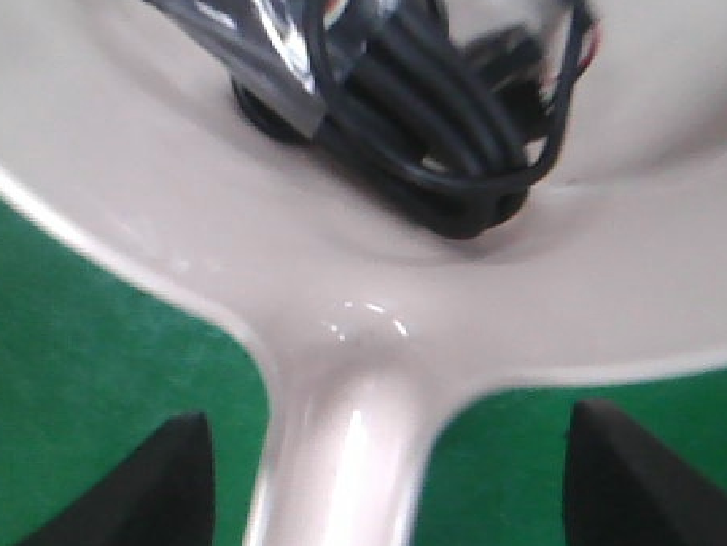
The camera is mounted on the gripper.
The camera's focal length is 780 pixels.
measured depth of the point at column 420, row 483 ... 23.0 centimetres.
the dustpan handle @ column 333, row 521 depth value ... 14.3 centimetres.
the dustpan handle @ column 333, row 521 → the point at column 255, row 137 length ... 8.4 centimetres.
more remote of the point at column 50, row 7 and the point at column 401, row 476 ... The point at column 50, row 7.
